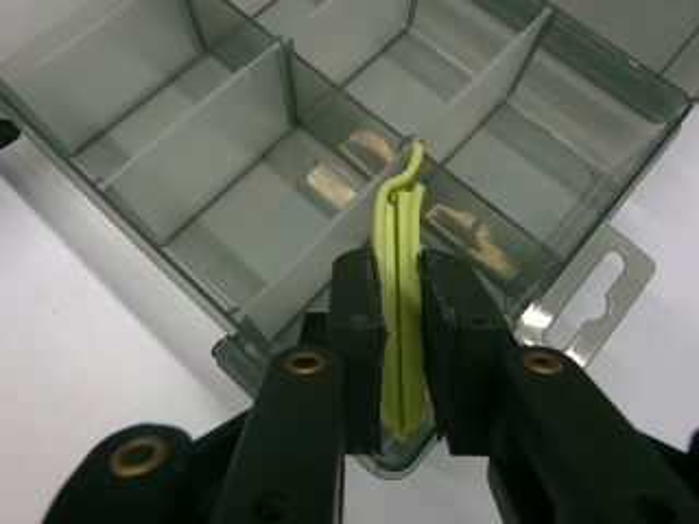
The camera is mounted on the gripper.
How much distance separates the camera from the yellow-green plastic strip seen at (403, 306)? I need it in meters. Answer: 0.090 m or so.
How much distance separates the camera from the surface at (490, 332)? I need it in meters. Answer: 0.071 m or so.
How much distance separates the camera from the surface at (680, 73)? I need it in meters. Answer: 0.178 m or so.
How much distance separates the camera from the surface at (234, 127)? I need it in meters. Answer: 0.142 m or so.
